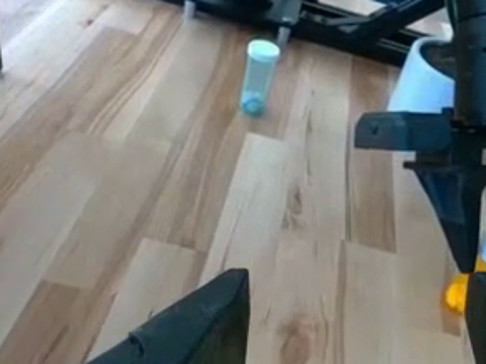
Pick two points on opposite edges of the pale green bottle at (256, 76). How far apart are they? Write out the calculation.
True size ≈ 7.0 cm
Opposite edges: (247, 115), (266, 38)
Apparent size = √((266 - 247)² + (115 - 38)²) = 79 px
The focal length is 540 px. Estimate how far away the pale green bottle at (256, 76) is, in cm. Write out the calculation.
Depth = focal length · true size / apparent size = 540 · 7.0 / 79 = 47.8 cm
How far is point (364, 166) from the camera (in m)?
0.479
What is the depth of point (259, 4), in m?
0.607
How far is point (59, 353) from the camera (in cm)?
28.6
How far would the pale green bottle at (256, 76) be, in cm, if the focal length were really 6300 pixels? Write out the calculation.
Depth = focal length · true size / apparent size = 6300 · 7.0 / 79 = 558.2 cm
